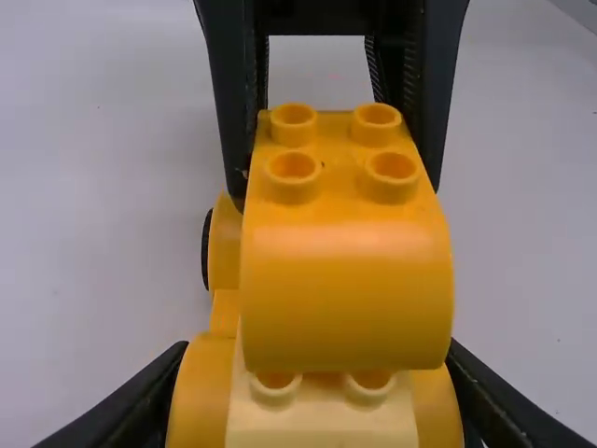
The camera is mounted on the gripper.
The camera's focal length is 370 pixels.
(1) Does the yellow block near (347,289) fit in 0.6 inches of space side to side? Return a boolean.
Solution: False
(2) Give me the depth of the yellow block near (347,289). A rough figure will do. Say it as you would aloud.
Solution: Two inches
